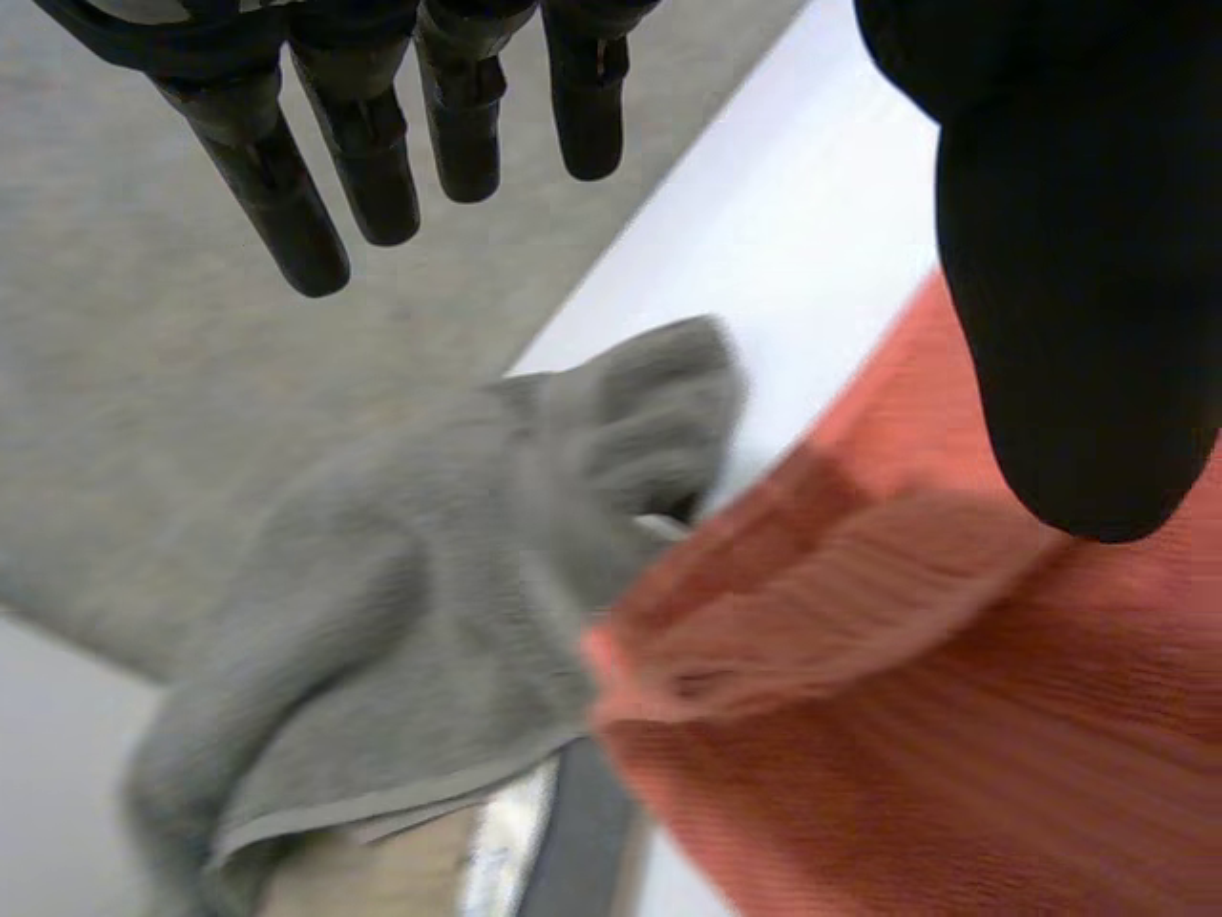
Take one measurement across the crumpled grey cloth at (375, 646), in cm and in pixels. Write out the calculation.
True span ≈ 28.3 cm
Edges: (125, 786), (726, 452)
Apparent span = sqrt((726 - 125)^2 + (786 - 452)^2) = 688 px
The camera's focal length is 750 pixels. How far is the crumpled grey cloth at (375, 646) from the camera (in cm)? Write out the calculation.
Depth = focal length * true span / apparent span = 750 * 28.3 / 688 = 30.9 cm
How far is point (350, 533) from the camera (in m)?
0.30
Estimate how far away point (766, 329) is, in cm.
35.3
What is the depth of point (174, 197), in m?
0.54
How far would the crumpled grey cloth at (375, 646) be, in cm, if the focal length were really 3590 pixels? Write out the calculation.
Depth = focal length * true span / apparent span = 3590 * 28.3 / 688 = 147.7 cm
